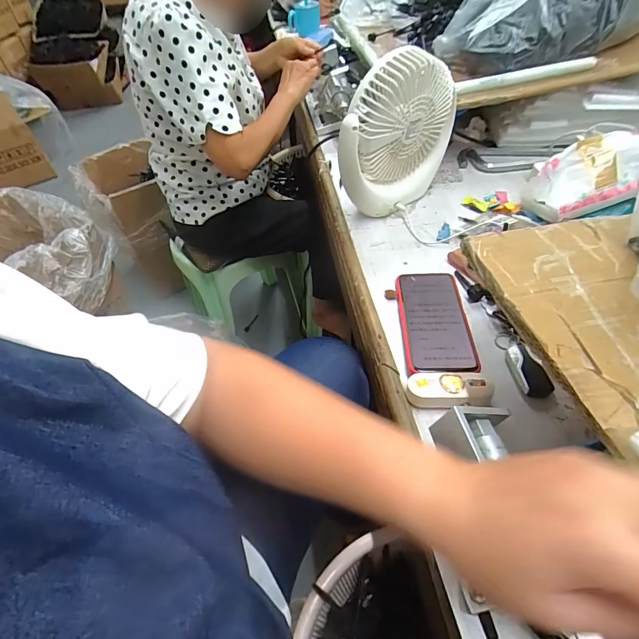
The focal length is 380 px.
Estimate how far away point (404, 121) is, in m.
0.529
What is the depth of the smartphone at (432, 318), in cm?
46.3
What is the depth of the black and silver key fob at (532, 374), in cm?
41.8
